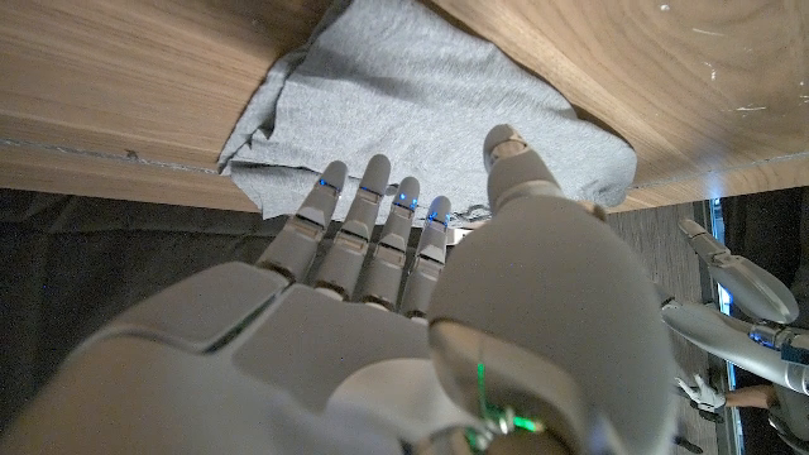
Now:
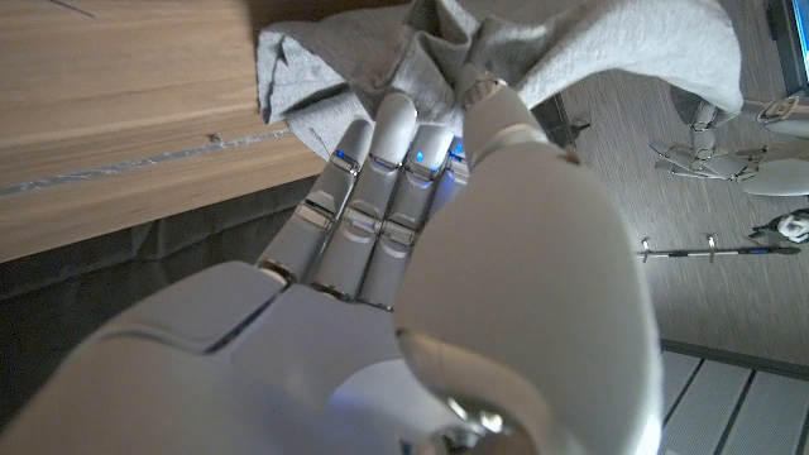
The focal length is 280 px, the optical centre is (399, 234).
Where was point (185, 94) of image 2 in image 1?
[97, 116]
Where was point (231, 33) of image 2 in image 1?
[143, 94]
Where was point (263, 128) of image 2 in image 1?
[194, 163]
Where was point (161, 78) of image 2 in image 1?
[69, 99]
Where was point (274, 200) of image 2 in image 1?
[207, 221]
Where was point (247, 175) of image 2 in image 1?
[178, 191]
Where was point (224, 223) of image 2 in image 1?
[142, 223]
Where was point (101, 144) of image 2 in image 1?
[0, 121]
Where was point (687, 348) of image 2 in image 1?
out of view
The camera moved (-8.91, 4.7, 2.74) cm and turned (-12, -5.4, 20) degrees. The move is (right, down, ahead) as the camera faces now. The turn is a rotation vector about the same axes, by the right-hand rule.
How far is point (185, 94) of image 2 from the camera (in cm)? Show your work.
Match in image 1: (97, 116)
Lens distortion: small, but non-square pixels can throw off triangulation
Estimated depth ≈ 21.3 cm
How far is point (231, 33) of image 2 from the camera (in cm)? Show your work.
Match in image 1: (143, 94)
Lens distortion: small, but non-square pixels can throw off triangulation
Estimated depth ≈ 17.5 cm
